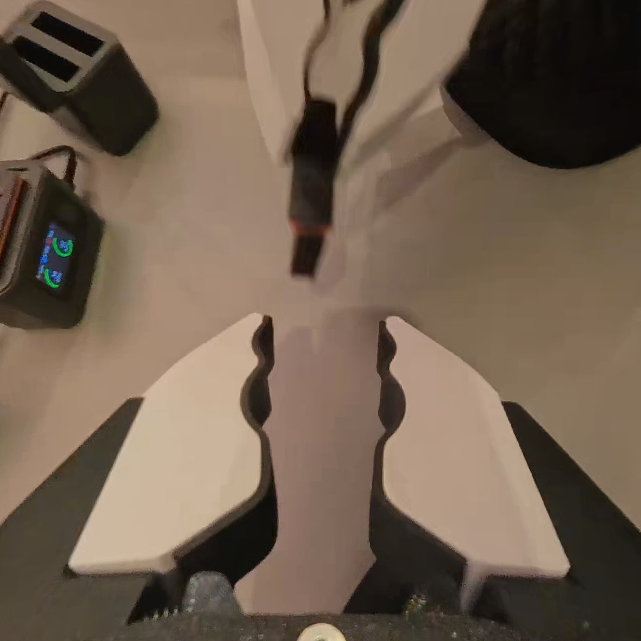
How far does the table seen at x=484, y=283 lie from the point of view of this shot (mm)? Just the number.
220
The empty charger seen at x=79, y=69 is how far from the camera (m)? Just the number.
0.253
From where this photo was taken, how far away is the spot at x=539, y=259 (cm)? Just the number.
22.0
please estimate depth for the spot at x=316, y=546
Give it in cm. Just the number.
18.8
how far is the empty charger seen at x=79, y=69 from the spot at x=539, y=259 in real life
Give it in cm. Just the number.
26.6
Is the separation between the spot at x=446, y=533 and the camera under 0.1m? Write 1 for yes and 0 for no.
1
